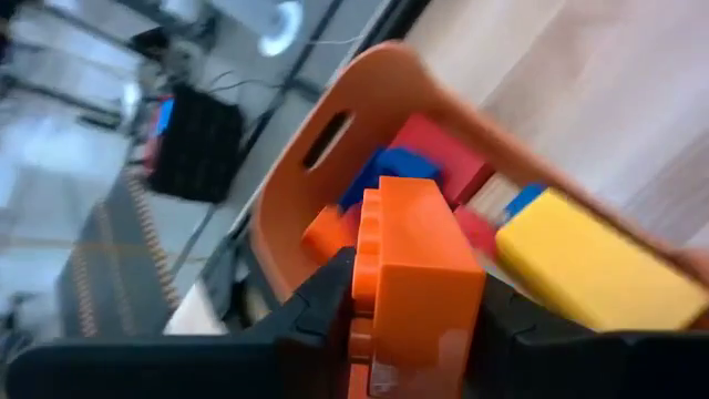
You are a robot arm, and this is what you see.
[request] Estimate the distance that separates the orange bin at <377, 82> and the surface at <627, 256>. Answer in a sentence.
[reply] A straight line from the orange bin at <377, 82> to the surface at <627, 256> would be 15.0 centimeters long.
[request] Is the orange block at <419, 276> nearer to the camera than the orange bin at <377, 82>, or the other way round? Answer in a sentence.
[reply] Of the orange bin at <377, 82> and the orange block at <419, 276>, the shallower in depth is the orange block.
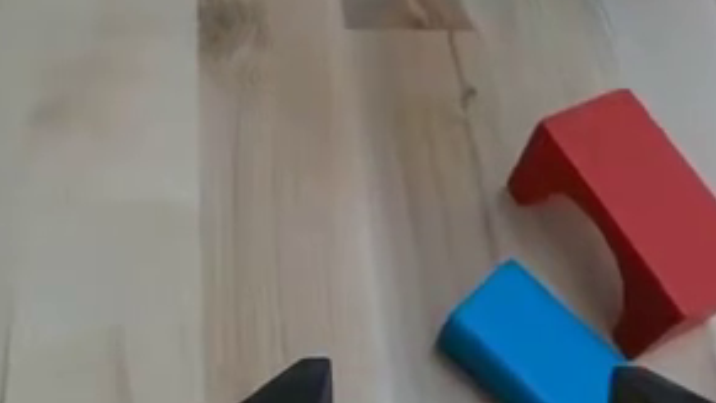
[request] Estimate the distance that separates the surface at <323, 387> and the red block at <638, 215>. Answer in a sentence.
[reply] A straight line from the surface at <323, 387> to the red block at <638, 215> would be 11.8 centimeters long.
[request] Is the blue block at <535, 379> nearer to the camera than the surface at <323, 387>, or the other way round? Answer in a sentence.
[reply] Of the surface at <323, 387> and the blue block at <535, 379>, the shallower in depth is the surface at <323, 387>.
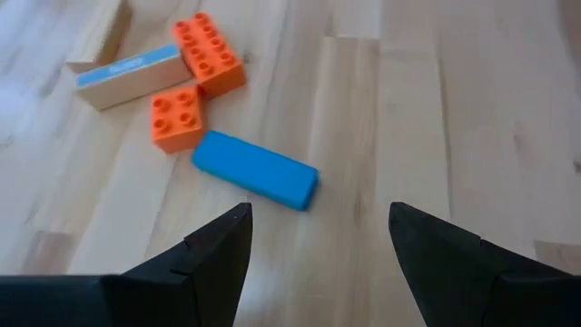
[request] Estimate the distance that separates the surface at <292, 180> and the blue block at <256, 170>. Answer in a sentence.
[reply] A straight line from the surface at <292, 180> to the blue block at <256, 170> would be 2.2 centimeters long.
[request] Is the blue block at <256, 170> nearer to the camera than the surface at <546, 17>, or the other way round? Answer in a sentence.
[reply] Of the surface at <546, 17> and the blue block at <256, 170>, the shallower in depth is the blue block at <256, 170>.
